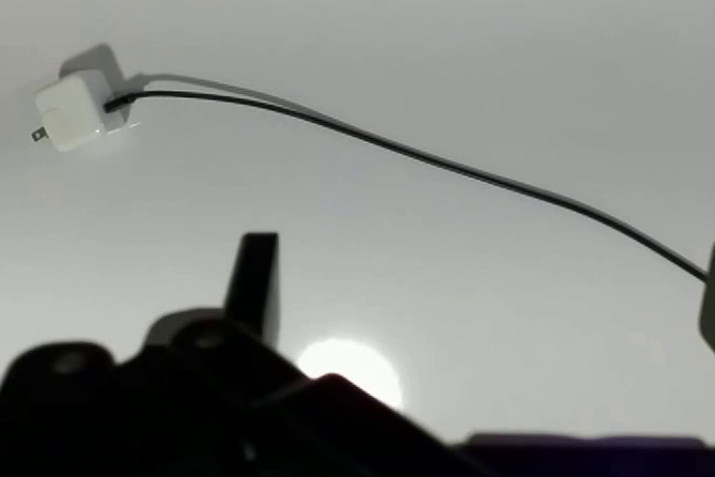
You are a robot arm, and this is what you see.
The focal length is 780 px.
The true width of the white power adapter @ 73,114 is 5 cm.
